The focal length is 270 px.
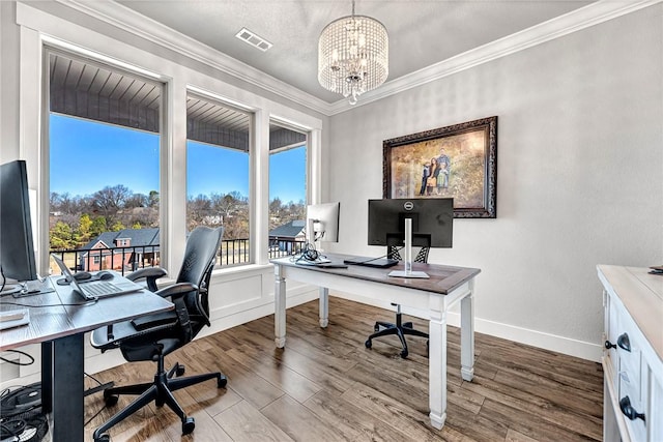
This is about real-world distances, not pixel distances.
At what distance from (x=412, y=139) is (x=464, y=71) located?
84 centimetres

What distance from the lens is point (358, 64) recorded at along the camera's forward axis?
1.96m

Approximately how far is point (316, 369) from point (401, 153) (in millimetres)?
2572

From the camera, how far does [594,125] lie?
2.24 m

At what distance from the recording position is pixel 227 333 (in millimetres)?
2803

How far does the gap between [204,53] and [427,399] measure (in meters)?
3.56

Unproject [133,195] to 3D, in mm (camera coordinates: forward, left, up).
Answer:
(2465, 1793, 234)

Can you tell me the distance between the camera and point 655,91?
6.66 ft

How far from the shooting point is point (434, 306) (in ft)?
5.02

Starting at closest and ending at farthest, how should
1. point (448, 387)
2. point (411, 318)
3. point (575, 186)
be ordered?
point (448, 387) → point (575, 186) → point (411, 318)

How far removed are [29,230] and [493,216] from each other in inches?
128

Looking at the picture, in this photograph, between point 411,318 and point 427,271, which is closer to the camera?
point 427,271

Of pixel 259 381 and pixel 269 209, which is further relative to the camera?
pixel 269 209

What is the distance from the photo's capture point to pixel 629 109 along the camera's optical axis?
6.94 ft

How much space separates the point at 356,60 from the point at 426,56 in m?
1.38

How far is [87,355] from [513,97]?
4250mm

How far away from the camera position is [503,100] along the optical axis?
2.68 metres

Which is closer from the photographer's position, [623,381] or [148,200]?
[623,381]

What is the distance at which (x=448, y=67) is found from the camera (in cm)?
296

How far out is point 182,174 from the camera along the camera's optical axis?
264 cm

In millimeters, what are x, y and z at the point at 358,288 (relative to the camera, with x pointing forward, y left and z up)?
(1880, -189, -464)

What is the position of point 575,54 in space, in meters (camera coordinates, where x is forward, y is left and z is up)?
(2.32, -2.08, 1.42)

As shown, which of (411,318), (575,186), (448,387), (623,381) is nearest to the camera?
(623,381)
